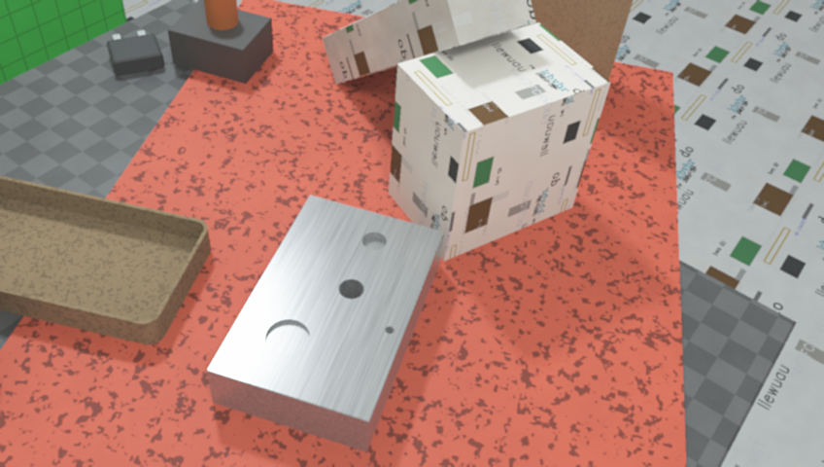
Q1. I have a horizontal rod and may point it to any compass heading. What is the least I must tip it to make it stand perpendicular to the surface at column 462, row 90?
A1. Roughly 90°

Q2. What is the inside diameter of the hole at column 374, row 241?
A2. Roughly 1.7 cm

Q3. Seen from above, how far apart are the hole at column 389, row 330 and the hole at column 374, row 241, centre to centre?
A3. Roughly 7.5 cm

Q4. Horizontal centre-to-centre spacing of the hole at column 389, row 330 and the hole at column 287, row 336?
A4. Roughly 6.2 cm

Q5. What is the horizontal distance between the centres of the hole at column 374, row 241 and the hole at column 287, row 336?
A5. Roughly 9.6 cm

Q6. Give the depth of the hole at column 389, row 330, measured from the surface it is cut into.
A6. Roughly 0.5 cm

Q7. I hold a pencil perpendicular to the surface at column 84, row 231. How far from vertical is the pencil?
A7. Roughly 0°

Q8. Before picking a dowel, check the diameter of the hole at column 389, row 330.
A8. Roughly 0.6 cm

